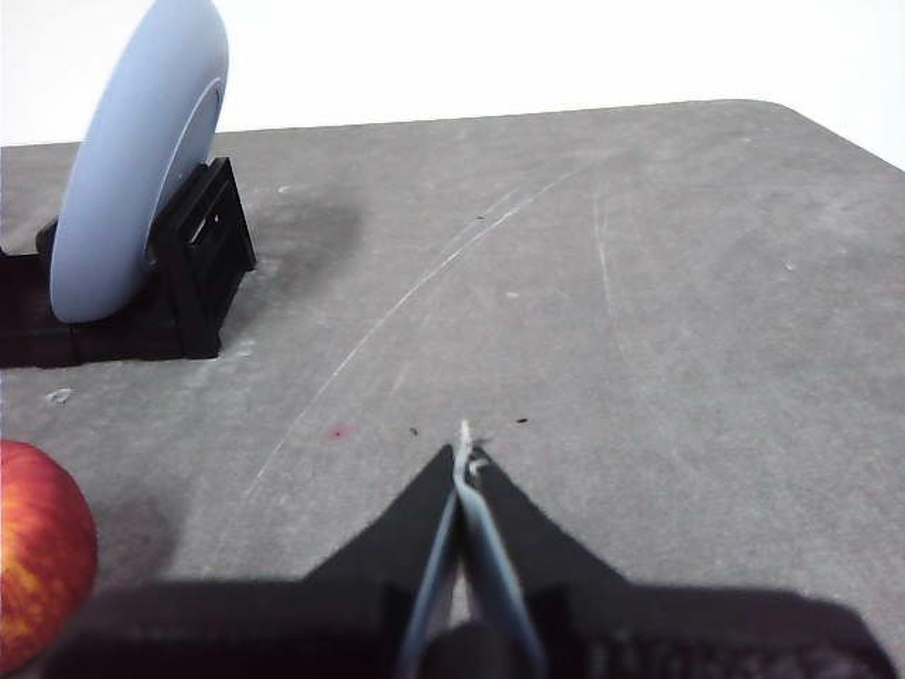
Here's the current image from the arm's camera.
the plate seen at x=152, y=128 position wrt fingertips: Left by 13.6 cm, up by 5.6 cm, forward by 18.1 cm.
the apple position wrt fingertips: Left by 13.0 cm, down by 5.9 cm, forward by 5.0 cm.
